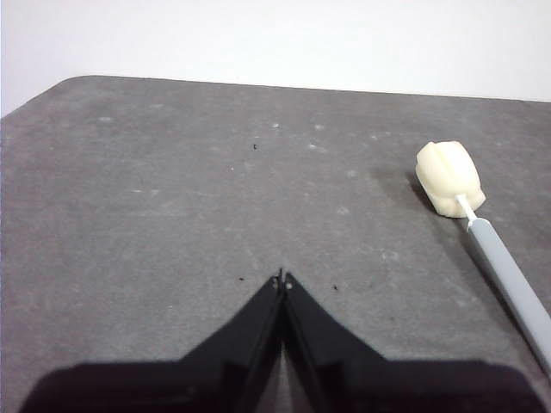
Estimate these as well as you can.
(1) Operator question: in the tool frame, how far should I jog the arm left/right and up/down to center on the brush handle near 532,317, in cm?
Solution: 16.9 centimeters to the right and 9.1 centimeters down
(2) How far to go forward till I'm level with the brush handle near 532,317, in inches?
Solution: 4.2 inches
